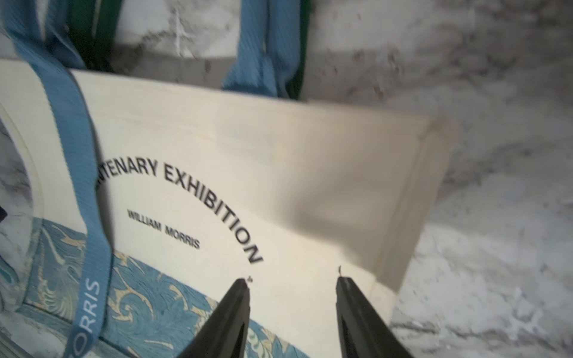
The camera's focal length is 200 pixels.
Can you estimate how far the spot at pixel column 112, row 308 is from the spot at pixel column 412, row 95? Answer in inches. ~11.9 inches
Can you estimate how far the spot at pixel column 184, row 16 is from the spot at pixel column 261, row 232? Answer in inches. ~5.9 inches
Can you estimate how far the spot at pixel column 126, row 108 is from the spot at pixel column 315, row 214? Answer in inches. ~5.3 inches
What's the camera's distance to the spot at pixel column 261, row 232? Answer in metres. ~0.122 metres
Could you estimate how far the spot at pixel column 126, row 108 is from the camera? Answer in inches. ~5.1 inches
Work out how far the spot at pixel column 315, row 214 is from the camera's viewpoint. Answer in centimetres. ~10.8 centimetres
